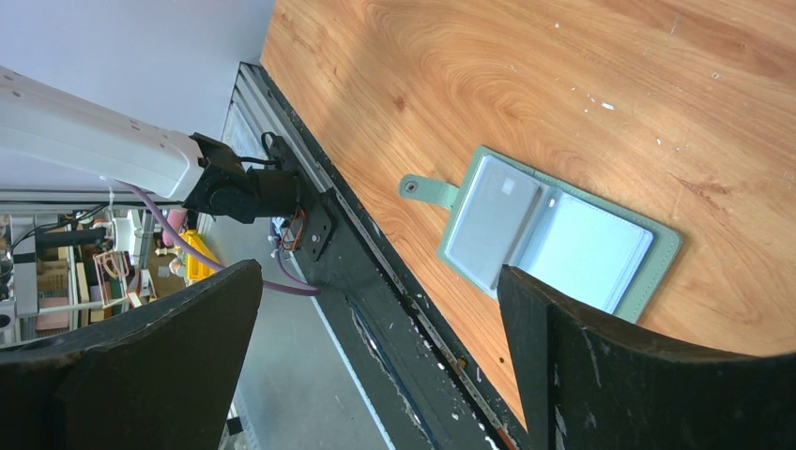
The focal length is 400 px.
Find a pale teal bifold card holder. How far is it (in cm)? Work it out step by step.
Location: (531, 224)
Edges: (401, 184), (652, 293)
Span in the image = sqrt((652 - 401)^2 + (293 - 184)^2) = 274 px
Physical span: about 19.3 cm
Distance from the camera = focal length * physical span / span in the image = 400 * 19.3 / 274 = 28.2 cm
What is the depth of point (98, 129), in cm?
34.9
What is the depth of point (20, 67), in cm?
54.4
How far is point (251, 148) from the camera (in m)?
0.660
